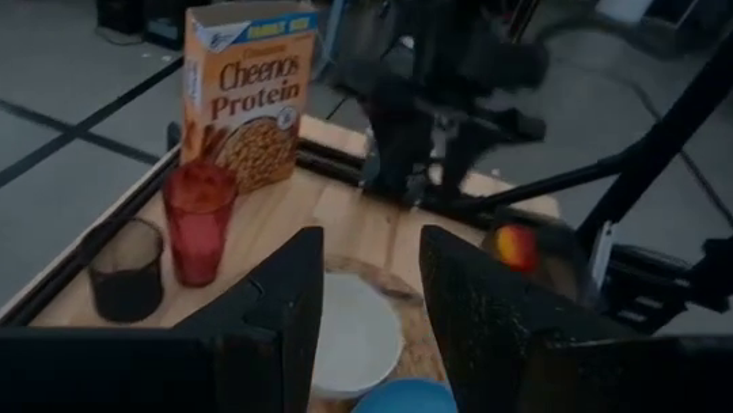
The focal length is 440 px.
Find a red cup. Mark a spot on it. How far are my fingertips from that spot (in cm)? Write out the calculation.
Where the fingertips would meet: at (380, 249), depth ≈ 11.0 cm
Red cup: at (197, 218), depth ≈ 50.3 cm
Ahead = object depth − fingertip depth = 50.3 − 11.0 = 39.3 cm
Right of the fingertips ≈ -17.3 cm
Down from the fingertips ≈ 3.3 cm
Total distance = √(ahead² + right² + down²) = √(39.3² + (-17.3)² + 3.3²) = 43.1 cm
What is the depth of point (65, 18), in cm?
300.2
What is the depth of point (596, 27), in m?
5.304
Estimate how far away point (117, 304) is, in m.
0.515
